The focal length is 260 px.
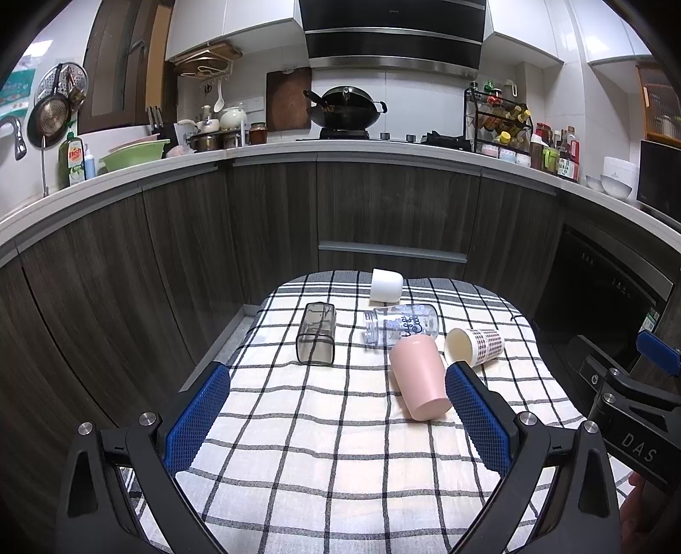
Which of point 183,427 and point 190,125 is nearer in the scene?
point 183,427

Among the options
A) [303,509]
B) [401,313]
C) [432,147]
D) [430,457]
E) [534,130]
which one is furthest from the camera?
[534,130]

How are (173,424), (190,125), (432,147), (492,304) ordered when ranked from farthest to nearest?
(190,125) → (432,147) → (492,304) → (173,424)

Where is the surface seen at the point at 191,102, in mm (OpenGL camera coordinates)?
(-905, 1155, -1122)

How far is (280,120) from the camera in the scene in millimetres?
1249

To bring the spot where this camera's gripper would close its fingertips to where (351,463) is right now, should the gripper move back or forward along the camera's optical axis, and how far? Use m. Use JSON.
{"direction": "forward", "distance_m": 0.130}

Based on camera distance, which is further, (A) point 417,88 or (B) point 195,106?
(B) point 195,106

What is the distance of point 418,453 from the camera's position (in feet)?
0.879

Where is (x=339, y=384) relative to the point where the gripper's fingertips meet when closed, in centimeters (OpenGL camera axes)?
(0.4, -10.7, -24.3)

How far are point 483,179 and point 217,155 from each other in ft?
3.227

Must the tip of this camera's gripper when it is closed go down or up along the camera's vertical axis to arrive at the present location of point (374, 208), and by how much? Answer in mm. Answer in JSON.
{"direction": "up", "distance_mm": 329}

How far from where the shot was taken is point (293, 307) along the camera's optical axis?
1.792ft

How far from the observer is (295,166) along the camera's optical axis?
87.8 cm

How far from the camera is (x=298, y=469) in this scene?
0.797 feet

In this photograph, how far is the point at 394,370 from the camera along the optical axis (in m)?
0.356

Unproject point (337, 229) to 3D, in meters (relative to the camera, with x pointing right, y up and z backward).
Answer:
(-0.001, 0.230, -0.984)

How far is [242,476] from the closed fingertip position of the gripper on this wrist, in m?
0.214

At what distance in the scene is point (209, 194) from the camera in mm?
850

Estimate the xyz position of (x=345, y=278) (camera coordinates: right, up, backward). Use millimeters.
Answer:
(20, 28, -661)

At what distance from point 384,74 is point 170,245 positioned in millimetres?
1334

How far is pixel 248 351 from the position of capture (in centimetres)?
42.8

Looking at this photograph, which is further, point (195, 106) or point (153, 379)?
point (195, 106)

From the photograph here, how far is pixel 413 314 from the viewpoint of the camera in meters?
0.416

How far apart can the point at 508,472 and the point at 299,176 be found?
0.987 metres

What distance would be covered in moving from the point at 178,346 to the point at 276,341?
550 mm

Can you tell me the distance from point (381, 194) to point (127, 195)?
0.813m

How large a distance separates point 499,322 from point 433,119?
1.191m
